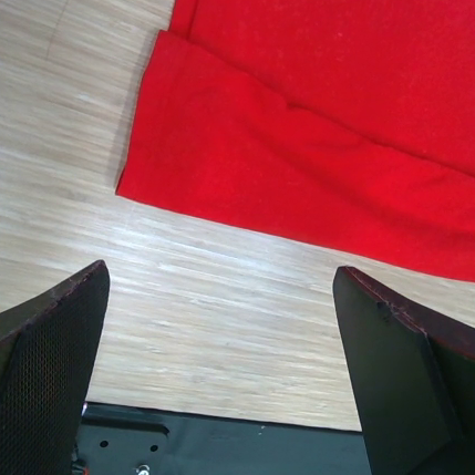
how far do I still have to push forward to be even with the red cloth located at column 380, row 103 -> Roughly 20.0 cm
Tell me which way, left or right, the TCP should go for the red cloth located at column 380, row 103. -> Right
